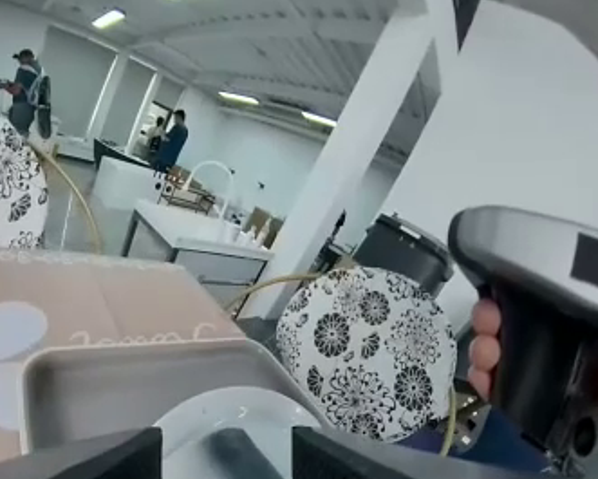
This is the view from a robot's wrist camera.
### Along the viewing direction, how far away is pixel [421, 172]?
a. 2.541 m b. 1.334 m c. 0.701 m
a. 2.541 m

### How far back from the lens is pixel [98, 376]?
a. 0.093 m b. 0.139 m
b. 0.139 m

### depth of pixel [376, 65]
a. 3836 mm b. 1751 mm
b. 1751 mm

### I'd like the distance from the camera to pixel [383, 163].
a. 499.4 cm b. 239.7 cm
a. 499.4 cm

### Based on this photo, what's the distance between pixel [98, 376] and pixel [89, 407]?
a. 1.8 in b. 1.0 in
b. 1.0 in

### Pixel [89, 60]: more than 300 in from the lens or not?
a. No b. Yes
a. No

